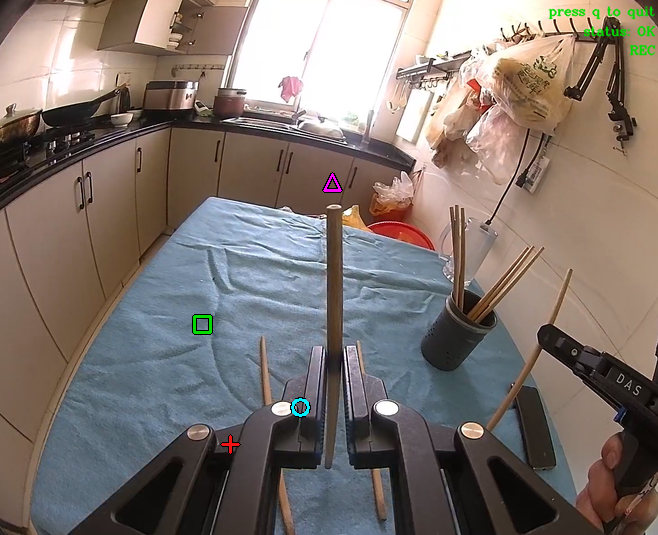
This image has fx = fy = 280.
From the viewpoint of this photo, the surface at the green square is 31.4 centimetres away.
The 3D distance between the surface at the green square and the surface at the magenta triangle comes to 134.1 centimetres.
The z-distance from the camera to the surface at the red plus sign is 5.9 centimetres.
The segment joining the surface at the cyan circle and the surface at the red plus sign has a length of 2.5 centimetres.
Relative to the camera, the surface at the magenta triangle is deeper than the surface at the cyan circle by 144.5 centimetres.
